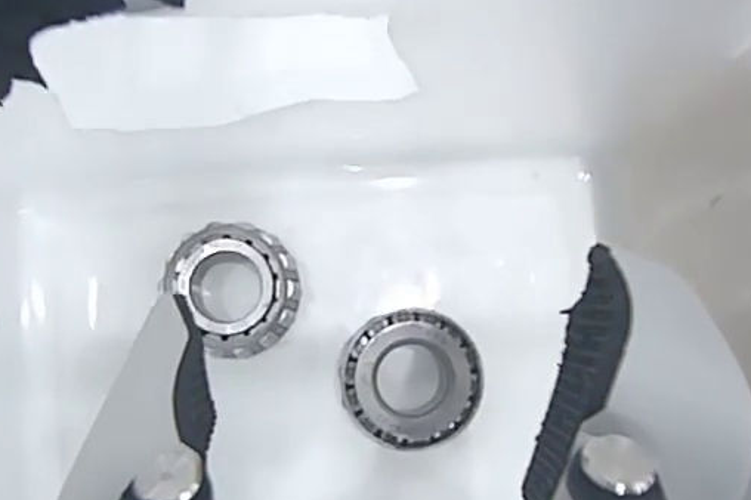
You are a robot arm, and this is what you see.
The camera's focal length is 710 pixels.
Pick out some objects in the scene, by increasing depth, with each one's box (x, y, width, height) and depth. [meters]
metal roller bearing: [164, 222, 138, 136]; 0.197 m
metal roller bearing: [340, 309, 142, 139]; 0.197 m

